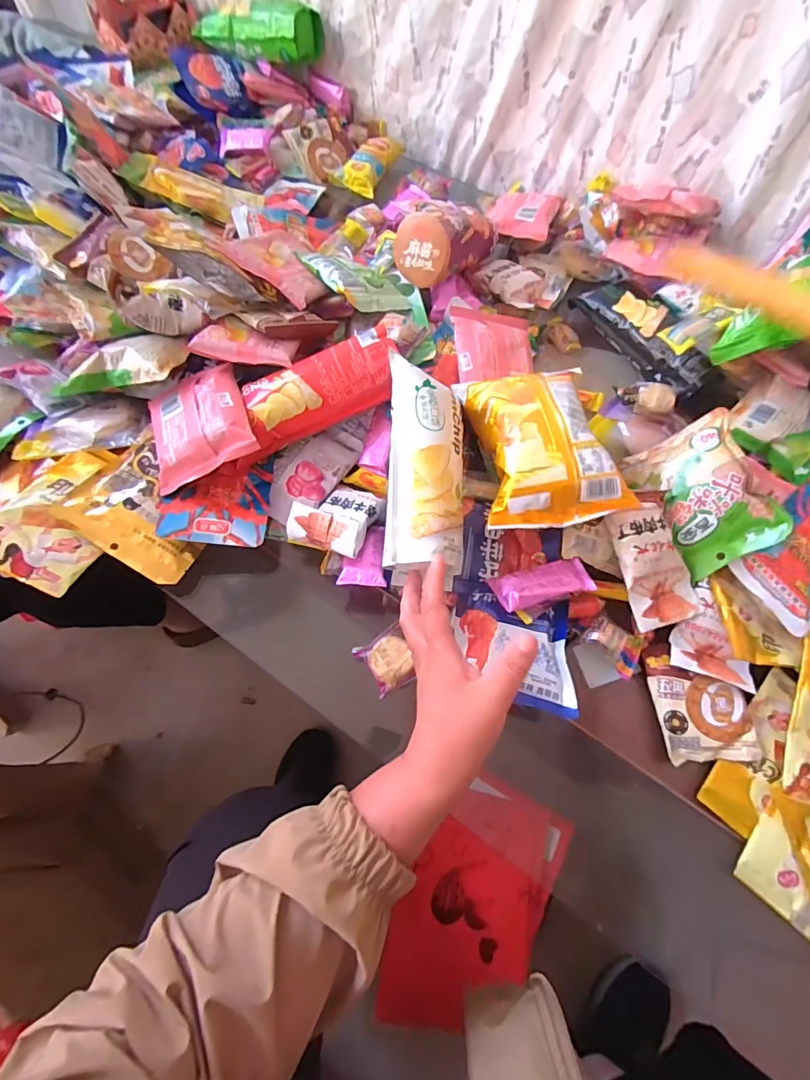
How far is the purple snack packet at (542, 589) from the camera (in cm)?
44.5
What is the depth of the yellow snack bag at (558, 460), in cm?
44.7
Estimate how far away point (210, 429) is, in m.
0.457
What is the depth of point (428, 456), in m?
0.405
